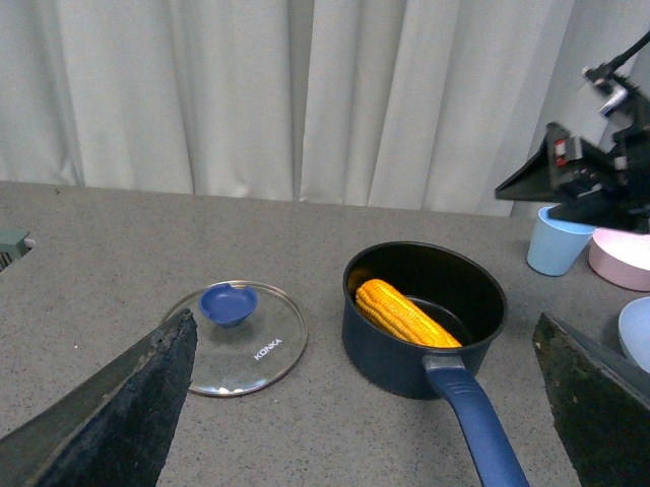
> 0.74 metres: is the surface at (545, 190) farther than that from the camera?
no
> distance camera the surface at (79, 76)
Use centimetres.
64 centimetres
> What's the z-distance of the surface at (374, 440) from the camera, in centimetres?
37 centimetres
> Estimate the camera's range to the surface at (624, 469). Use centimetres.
7 centimetres
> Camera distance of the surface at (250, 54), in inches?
24 inches
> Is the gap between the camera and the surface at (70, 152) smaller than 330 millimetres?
no
